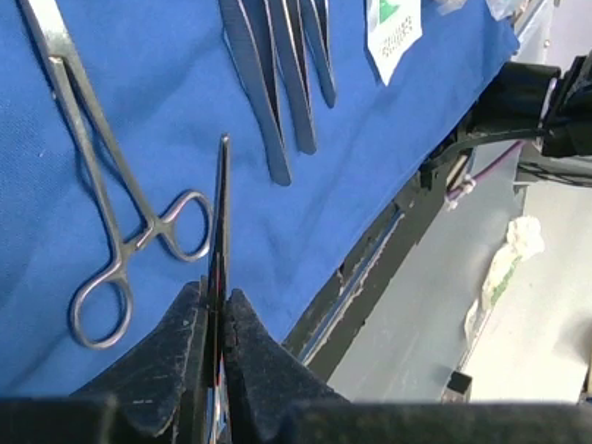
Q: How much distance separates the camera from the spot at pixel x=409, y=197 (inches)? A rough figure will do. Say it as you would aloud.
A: Eighteen inches
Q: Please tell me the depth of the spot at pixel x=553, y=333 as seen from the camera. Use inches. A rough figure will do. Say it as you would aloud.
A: One hundred two inches
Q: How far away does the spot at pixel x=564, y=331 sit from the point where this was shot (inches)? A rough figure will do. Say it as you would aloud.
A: One hundred two inches
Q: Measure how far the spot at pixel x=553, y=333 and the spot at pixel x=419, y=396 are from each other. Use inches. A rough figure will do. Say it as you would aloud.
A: Eighty-four inches
